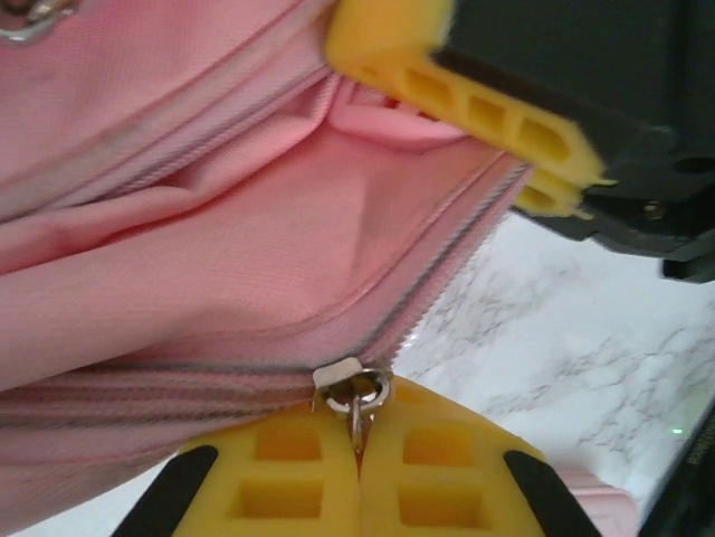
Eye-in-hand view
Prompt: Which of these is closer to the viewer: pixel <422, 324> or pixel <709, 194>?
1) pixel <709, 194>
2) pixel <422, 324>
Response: 1)

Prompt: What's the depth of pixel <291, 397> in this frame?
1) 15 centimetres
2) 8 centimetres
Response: 2)

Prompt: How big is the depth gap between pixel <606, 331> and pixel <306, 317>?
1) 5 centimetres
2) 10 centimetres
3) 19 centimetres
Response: 3)

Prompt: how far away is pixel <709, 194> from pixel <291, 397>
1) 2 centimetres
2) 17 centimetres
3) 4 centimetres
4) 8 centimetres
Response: 4)

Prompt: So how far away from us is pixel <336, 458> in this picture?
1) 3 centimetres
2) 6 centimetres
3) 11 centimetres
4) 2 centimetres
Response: 2)

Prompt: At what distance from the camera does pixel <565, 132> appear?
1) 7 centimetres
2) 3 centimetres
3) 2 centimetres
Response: 1)

